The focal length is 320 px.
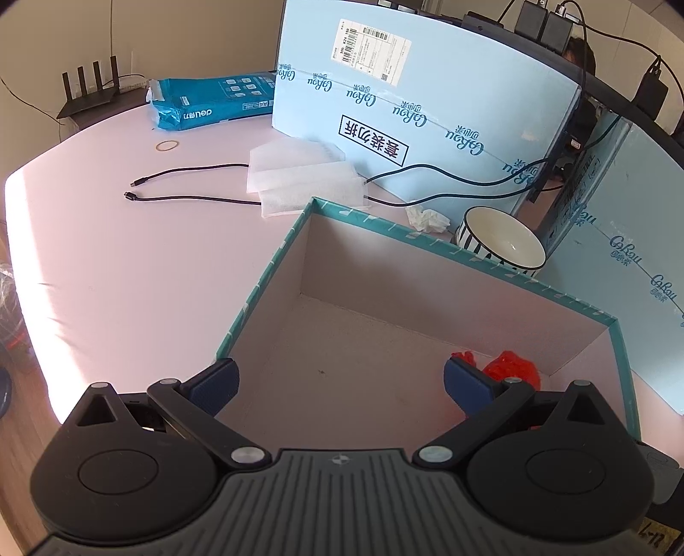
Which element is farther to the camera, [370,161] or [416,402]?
[370,161]

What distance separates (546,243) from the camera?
37.5 cm

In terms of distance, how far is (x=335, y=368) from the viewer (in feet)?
0.896

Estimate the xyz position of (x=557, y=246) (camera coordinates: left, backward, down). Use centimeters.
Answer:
(-27.4, -33.5, -5.1)

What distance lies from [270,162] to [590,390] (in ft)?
1.491

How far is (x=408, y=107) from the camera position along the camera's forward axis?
37.5cm

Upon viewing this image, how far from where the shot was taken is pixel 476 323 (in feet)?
0.908

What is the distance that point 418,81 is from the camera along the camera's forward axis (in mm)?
342

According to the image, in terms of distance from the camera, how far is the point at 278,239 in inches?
14.30

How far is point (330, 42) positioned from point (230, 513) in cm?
53.2

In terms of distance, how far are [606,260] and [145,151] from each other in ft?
2.374

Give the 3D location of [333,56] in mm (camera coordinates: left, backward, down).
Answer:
(11, -395, -351)

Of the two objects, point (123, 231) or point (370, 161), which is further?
point (370, 161)

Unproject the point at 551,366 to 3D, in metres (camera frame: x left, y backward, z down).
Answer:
(-0.232, -0.290, 0.087)

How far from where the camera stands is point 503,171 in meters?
0.335

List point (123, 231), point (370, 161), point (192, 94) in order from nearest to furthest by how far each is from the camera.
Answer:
point (123, 231) → point (370, 161) → point (192, 94)

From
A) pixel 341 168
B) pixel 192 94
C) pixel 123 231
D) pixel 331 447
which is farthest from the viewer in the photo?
pixel 192 94

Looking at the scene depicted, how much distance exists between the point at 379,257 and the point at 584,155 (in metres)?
0.374

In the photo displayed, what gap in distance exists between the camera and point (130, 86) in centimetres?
102.7

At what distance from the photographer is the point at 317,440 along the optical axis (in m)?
0.230

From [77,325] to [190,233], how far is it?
171mm

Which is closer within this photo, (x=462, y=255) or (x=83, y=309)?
(x=462, y=255)

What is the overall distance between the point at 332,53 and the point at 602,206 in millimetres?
428
